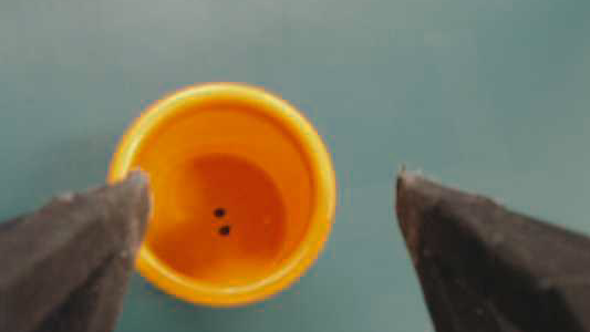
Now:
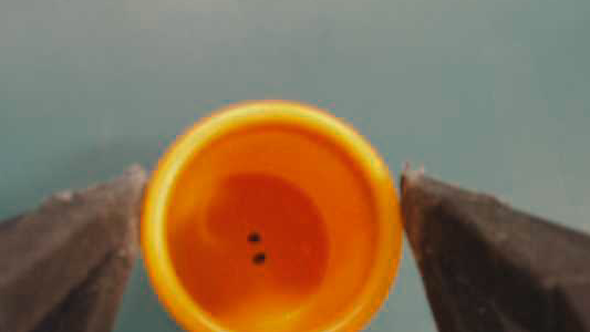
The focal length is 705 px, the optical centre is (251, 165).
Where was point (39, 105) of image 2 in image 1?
[28, 103]
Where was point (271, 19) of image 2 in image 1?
[234, 20]
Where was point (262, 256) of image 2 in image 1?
[227, 228]
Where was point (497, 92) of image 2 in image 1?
[440, 78]
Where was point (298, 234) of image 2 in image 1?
[260, 207]
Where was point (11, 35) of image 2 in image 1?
[2, 42]
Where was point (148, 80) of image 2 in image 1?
[125, 77]
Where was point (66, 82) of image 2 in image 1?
[52, 81]
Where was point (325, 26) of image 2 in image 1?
[283, 24]
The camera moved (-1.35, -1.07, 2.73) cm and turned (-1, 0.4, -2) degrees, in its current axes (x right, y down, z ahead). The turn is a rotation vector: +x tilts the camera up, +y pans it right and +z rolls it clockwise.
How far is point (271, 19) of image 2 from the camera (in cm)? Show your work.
In image 1: (234, 20)
Lens distortion: small
With the camera's turn undone = (234, 20) rotated by (1, -0.4, 2) degrees = (234, 7)
Disparity in x = 234 - 271 = -37 px
Pixels from centre = 234 - 251 = -17 px
Depth = (focal length × move right - pixels from centre × move ahead) / disparity = (705 × (-1.35) - (-17) × 2.73) / (-37) = (-951.75 - (-46.41)) / (-37) = -905.34 / (-37) = 24.5 cm
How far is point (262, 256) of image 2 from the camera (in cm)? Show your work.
In image 1: (227, 228)
Lens distortion: small
With the camera's turn undone = (227, 228) rotated by (1, -0.4, 2) degrees = (220, 215)
Disparity in x = 220 - 262 = -42 px
Pixels from centre = 220 - 251 = -31 px
Depth = (focal length × move right - pixels from centre × move ahead) / disparity = (705 × (-1.35) - (-31) × 2.73) / (-42) = (-951.75 - (-84.63)) / (-42) = -867.12 / (-42) = 20.6 cm
